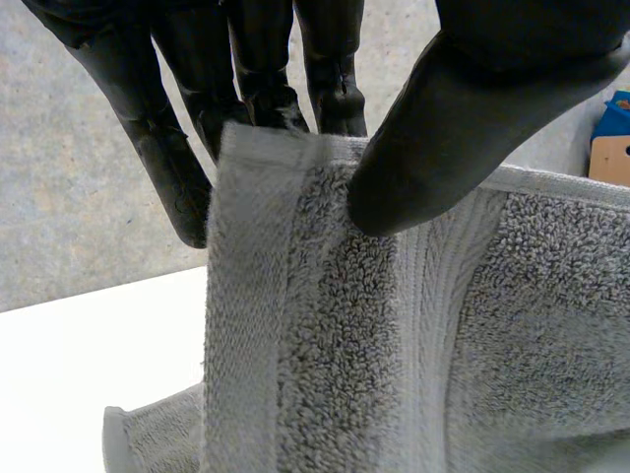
The surface at (190,289) lies at roughly 0.595 m from the camera.
The range from the camera to the surface at (298,61) is 0.717 m.
In this image, the depth of the surface at (139,191) is roughly 0.616 m.
In this image, the depth of the surface at (551,167) is roughly 1.227 m.
